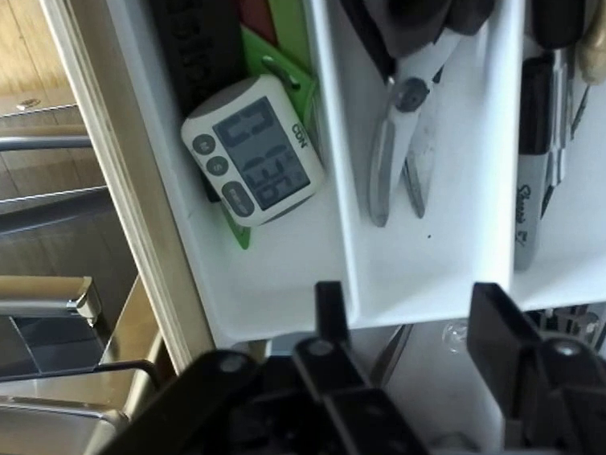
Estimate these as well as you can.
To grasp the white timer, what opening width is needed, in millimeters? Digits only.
63
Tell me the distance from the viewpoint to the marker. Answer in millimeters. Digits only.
352
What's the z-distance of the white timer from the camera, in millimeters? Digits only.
338
